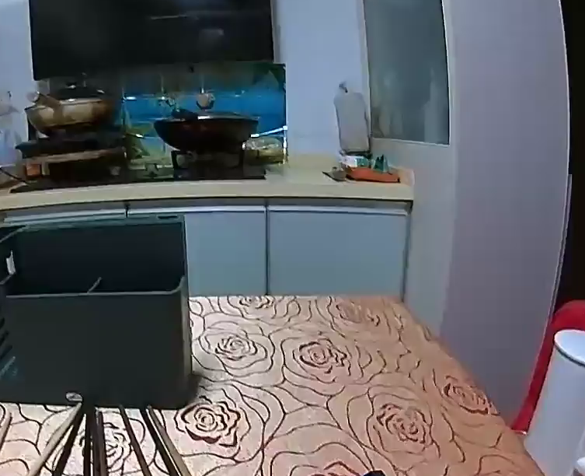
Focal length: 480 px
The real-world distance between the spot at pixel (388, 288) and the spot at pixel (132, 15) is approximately 1.21 m.
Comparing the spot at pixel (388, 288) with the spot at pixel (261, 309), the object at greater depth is the spot at pixel (388, 288).
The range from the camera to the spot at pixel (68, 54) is 1.49 m.
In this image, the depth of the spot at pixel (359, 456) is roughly 0.35 m.
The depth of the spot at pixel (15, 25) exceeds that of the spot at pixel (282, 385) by 1.08 m.
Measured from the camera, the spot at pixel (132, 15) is 1.48 m away.
